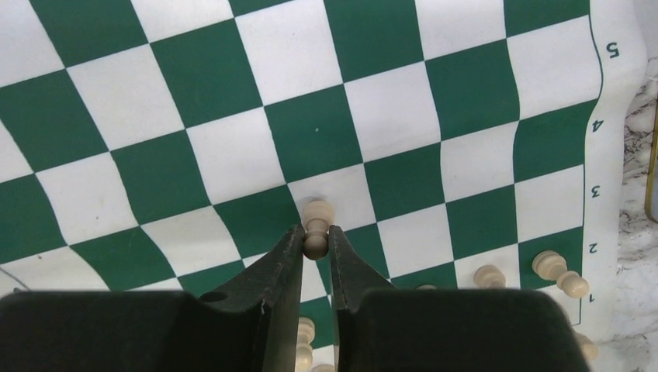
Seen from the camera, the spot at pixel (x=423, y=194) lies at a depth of 17.0 cm.
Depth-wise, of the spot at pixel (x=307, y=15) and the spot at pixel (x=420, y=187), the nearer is the spot at pixel (x=307, y=15).
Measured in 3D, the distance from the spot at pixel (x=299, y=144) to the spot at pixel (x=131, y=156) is 7.8 cm.
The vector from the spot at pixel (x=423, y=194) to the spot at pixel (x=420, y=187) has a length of 0.5 cm.
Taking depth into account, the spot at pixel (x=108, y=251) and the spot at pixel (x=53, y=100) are 7.5 cm apart.
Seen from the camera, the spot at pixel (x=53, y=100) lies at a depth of 14.3 cm.
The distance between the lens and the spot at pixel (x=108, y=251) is 16.9 cm.
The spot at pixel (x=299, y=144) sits 15.4 cm from the camera.
